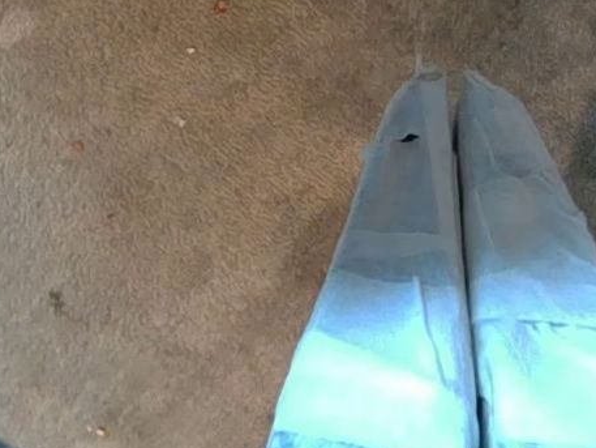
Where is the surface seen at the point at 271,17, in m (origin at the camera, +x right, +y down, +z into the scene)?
(-0.014, -0.115, 0.464)

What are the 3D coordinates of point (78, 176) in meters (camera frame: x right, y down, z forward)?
(-0.128, -0.029, 0.508)

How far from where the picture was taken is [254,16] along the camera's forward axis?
18.29 inches

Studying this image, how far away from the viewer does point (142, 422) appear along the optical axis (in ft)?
1.840

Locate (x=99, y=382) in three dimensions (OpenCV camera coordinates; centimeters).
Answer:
(-12.3, 9.8, 55.4)

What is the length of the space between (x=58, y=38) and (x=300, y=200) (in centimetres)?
16.6

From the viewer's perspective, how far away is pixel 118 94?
48.9 cm

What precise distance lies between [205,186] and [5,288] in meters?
0.144

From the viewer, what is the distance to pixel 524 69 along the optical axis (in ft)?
1.500

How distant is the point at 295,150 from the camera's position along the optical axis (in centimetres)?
48.8

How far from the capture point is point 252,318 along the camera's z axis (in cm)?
52.7

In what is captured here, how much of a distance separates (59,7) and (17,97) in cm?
5.9

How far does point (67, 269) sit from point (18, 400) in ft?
0.323

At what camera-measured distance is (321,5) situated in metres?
0.458

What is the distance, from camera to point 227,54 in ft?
1.553

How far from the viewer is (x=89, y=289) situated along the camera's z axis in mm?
533
